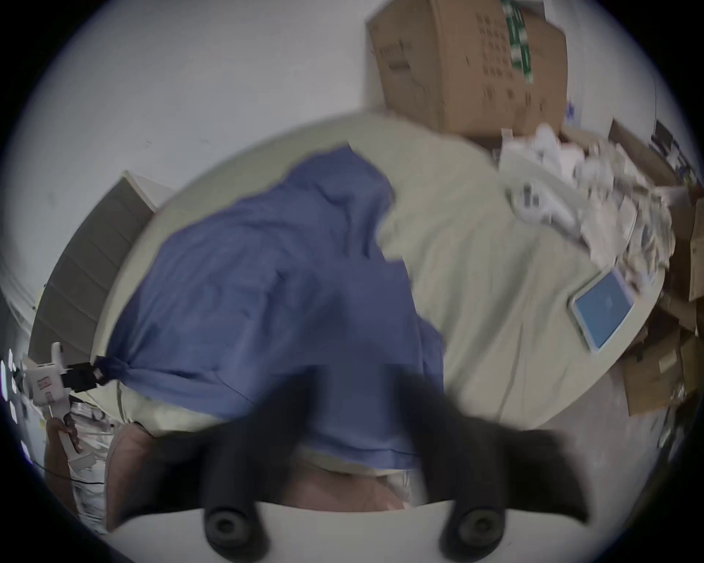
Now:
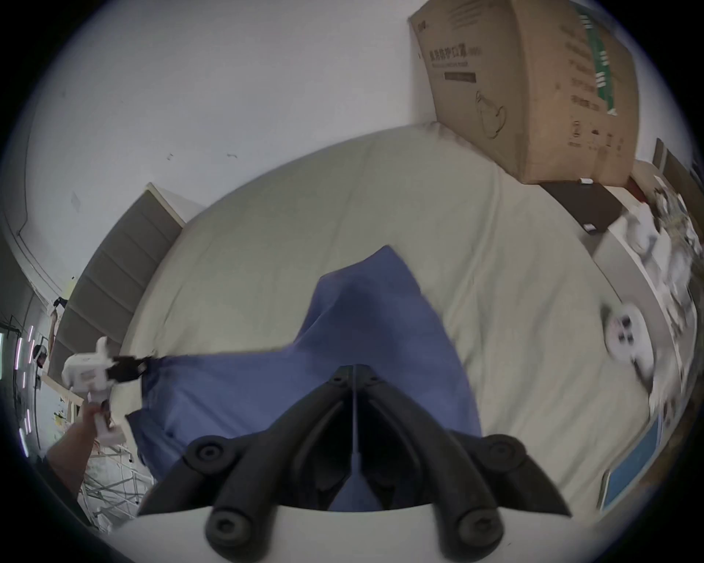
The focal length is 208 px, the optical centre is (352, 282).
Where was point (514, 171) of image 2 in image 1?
[437, 129]
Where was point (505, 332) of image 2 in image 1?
[413, 202]
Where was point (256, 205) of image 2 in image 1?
[227, 175]
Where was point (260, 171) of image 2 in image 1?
[229, 153]
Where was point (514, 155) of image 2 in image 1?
[435, 117]
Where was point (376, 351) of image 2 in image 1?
[317, 220]
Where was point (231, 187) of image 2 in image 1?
[202, 170]
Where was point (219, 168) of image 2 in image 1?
[192, 151]
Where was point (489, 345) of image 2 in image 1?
[401, 208]
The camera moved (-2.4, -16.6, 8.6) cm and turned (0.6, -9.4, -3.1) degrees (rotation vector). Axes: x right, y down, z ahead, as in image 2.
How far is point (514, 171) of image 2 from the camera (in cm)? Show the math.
In image 1: (437, 129)
Lens distortion: too large to triangulate
Estimated depth ~ 32.0 cm
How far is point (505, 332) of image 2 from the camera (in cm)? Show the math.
In image 1: (413, 202)
Lens distortion: too large to triangulate
Estimated depth ~ 18.5 cm
